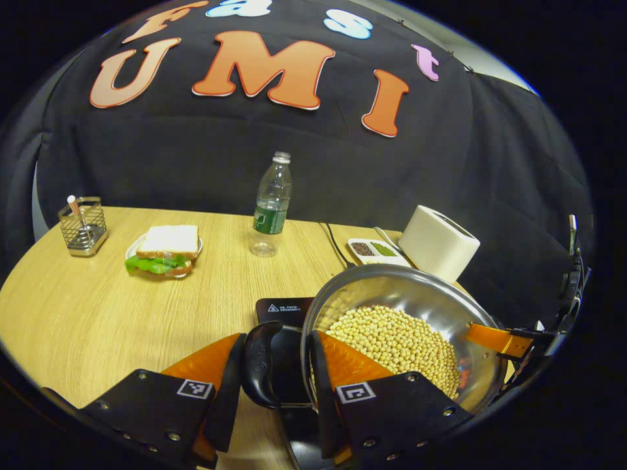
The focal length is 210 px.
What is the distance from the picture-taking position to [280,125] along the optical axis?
493 millimetres

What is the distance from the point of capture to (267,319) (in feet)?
0.696

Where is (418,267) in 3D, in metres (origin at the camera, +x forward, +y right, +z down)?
(0.496, 0.282, 0.095)

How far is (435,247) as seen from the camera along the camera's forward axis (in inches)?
17.96

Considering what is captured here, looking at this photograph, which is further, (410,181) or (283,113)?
(410,181)

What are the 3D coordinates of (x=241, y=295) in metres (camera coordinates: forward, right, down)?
(0.299, -0.110, 0.108)

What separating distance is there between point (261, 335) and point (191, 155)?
0.565 metres

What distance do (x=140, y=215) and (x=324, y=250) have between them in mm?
483

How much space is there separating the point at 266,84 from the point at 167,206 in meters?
0.507

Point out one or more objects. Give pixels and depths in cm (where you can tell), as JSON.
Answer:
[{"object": "wooden table", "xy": [91, 313]}, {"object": "black induction cooktop", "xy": [283, 308], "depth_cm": 23.4}, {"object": "water bottle", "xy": [271, 202]}, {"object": "soybeans", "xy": [397, 340], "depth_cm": 22.1}, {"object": "black side handle", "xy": [258, 365], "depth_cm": 9.3}, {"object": "wire holder", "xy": [83, 226]}]

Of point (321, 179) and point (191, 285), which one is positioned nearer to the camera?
point (191, 285)

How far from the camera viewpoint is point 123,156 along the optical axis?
1.275 feet

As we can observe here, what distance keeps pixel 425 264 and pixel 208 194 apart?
639mm

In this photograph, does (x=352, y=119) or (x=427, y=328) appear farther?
(x=352, y=119)

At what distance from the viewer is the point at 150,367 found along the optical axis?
0.440 feet

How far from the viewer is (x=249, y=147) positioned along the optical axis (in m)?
0.506

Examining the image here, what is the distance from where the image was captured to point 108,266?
0.228m

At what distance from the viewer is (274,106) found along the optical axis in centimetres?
45.7
